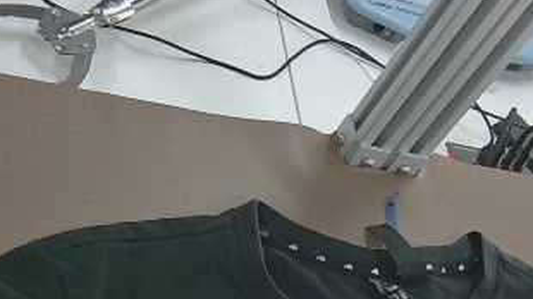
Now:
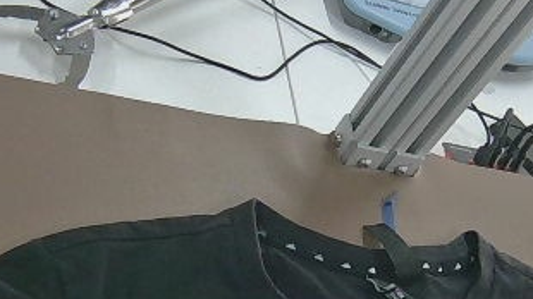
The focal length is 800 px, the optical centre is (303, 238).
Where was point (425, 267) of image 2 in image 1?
[428, 268]
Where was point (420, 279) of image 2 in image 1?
[423, 280]
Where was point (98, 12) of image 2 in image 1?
[100, 11]
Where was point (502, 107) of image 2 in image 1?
[506, 107]
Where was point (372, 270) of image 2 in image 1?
[375, 271]
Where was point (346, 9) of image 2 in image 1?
[349, 8]
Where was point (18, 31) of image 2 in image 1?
[18, 30]
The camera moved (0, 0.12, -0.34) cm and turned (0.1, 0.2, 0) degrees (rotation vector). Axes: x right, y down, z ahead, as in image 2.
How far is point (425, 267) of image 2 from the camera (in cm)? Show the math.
Same point in image 1: (428, 268)
Lens distortion: small
Without the rotation = (428, 268) rotated by (-0.1, -0.2, 0) degrees = (425, 269)
Shift in y = 269 - 267 = 2 px, too small to triangulate
Estimated depth ≈ 55.6 cm
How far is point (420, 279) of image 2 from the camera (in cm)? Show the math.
Same point in image 1: (423, 280)
Lens distortion: small
Without the rotation = (423, 280) rotated by (-0.1, -0.2, 0) degrees = (420, 281)
Shift in y = 281 - 279 = 2 px, too small to triangulate
Estimated depth ≈ 55.3 cm
